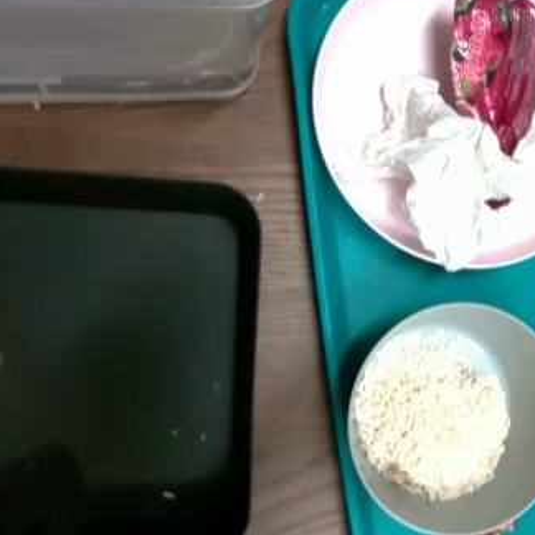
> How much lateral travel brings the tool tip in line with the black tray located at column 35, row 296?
The left-right offset of the black tray with respect to the end effector is 160 mm to the left.
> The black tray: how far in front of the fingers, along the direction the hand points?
Projected onto the approach axis, the distance from the fingertips to the black tray comes to 177 mm.
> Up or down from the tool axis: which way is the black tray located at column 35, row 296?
In gripper coordinates, pointing straight at the black tray located at column 35, row 296 requires the gripper to move down.
